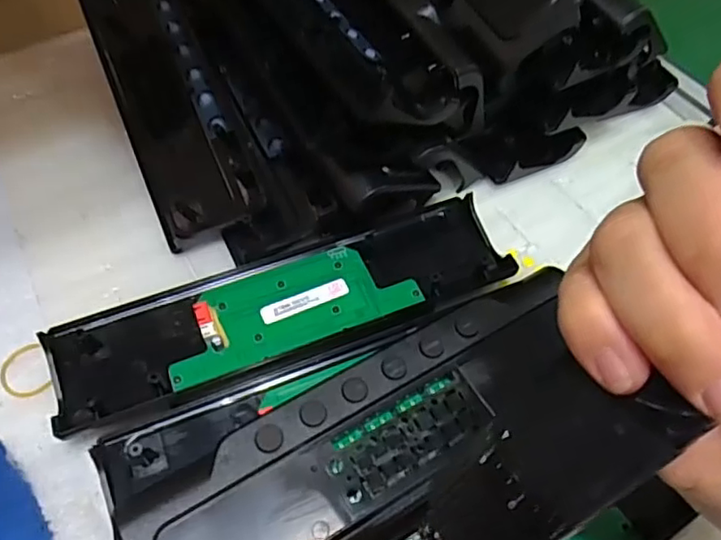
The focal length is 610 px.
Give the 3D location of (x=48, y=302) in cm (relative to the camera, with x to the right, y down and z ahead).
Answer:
(-17.3, 1.8, 33.6)

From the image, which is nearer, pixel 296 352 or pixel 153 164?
pixel 296 352

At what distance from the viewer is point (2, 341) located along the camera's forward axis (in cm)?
32.2

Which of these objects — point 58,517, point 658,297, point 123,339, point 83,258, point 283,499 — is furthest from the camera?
point 83,258

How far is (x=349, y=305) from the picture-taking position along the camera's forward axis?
0.330 metres

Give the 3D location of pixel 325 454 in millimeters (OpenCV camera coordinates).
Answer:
(-15, 79, 261)

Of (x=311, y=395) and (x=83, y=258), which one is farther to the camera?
(x=83, y=258)

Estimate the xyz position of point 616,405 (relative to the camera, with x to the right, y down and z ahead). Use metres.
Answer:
(0.059, 0.031, 0.139)

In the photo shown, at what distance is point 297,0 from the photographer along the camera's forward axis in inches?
14.72

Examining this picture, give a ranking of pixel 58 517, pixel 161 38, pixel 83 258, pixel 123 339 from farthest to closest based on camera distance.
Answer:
pixel 161 38 → pixel 83 258 → pixel 123 339 → pixel 58 517

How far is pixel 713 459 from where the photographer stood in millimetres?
152

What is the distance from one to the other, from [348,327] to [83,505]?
0.151m

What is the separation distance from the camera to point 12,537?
0.267 metres

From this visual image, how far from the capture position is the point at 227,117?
378mm

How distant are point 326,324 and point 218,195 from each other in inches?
4.34

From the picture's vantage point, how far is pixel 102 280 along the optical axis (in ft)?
1.135

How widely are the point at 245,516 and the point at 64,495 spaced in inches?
3.86

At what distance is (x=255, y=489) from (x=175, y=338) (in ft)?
0.357

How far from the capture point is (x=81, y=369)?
31.1cm

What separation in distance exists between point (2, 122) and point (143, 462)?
10.75 inches

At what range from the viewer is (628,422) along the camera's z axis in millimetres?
138

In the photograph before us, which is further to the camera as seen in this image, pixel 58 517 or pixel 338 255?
pixel 338 255

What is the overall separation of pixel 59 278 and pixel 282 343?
0.453 ft
